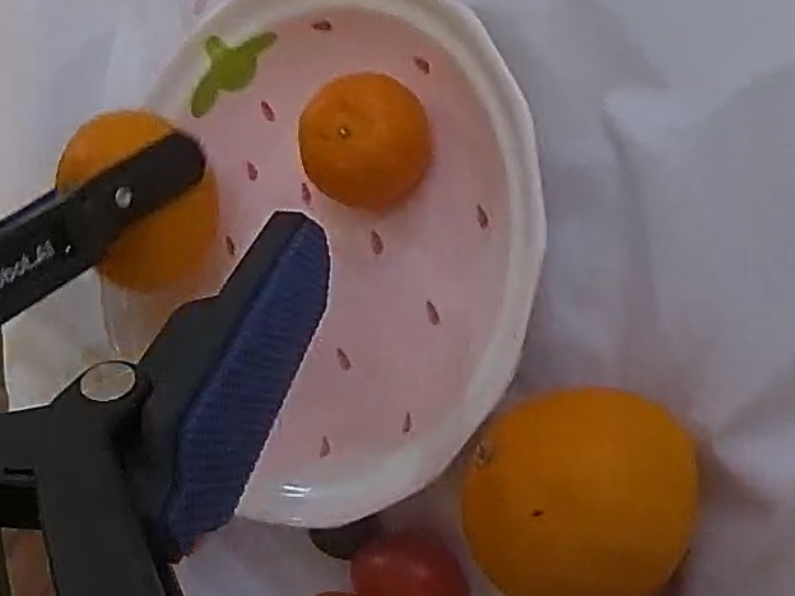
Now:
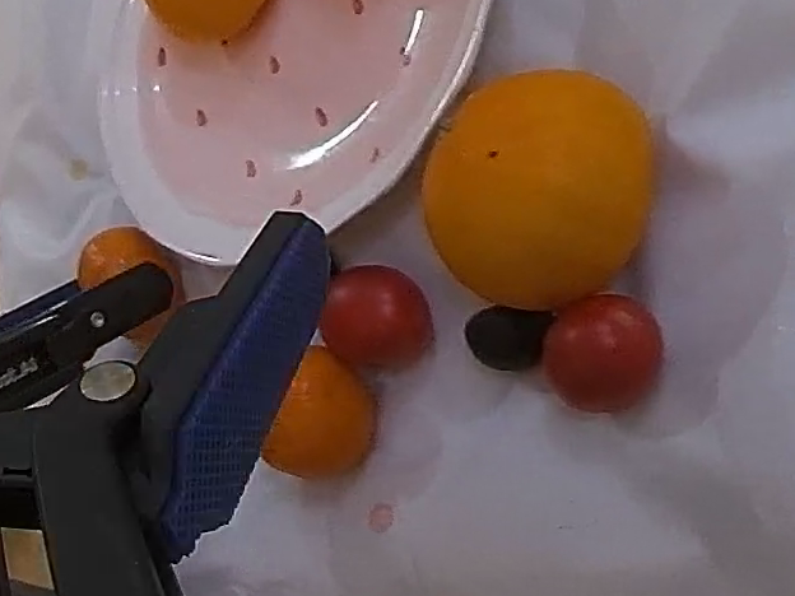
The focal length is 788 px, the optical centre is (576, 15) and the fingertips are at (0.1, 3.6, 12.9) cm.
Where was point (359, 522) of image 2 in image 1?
out of view
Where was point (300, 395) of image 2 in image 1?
out of view
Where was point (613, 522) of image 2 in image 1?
out of view
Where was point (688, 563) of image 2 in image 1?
out of view
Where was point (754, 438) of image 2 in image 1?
out of view
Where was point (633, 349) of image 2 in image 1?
out of view
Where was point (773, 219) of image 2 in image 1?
out of view
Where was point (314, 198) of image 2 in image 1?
[341, 454]
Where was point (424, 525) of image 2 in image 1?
out of view
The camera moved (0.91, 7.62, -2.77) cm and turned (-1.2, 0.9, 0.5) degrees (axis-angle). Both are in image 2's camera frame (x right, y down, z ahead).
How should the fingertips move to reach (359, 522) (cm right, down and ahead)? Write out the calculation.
In image 1: out of view, so can't triangulate
Depth by eye ~ 19.2 cm
Right of the camera ~ -6.4 cm
Down from the camera ~ 15.1 cm
From the fingertips = (right, down, depth) - fingertips = (-6.4, 15.1, 19.2) - (0.1, 3.6, 12.9) = (-6.5, 11.5, 6.3) cm
Between the fingers? no
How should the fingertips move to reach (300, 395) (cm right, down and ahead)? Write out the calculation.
In image 1: out of view, so can't triangulate
Depth by eye ~ 20.1 cm
Right of the camera ~ -8.1 cm
Down from the camera ~ 11.1 cm
From the fingertips = (right, down, depth) - fingertips = (-8.1, 11.1, 20.1) - (0.1, 3.6, 12.9) = (-8.2, 7.5, 7.2) cm
Between the fingers? no
